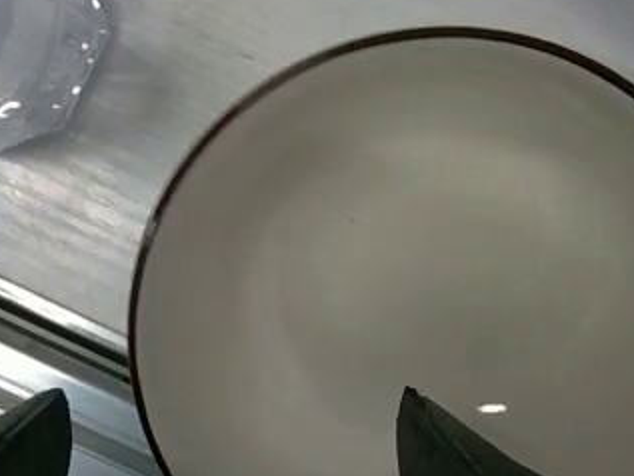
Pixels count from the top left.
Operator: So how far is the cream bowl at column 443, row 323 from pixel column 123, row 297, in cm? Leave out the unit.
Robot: 8.3
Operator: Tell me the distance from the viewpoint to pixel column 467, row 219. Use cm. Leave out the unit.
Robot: 19.3
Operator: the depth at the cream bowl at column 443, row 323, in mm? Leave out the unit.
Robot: 200
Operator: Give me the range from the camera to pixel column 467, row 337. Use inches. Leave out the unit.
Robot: 7.9
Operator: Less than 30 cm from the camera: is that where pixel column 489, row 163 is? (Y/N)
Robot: Y
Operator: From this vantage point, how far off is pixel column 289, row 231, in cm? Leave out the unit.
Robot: 18.9
